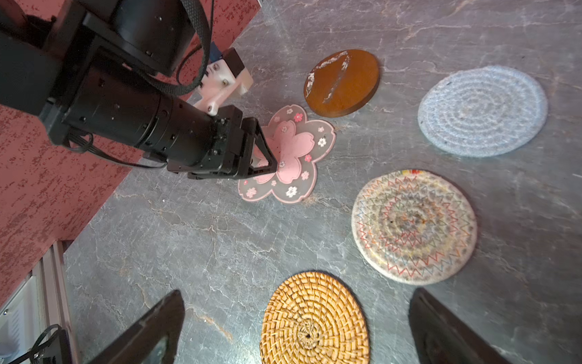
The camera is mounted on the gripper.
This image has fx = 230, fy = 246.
Please tell me the depth of the point at column 332, row 172 as seen from the camera. Reply in plain English.
I'd estimate 11.2 inches.

How far off is the point at column 190, row 259 from whoever took this picture? Reply in plain English.
Approximately 12.9 inches.

I need to know which is nearer the camera, the point at column 54, row 234 or the point at column 358, row 40. Reply in plain English.
The nearer one is the point at column 358, row 40.

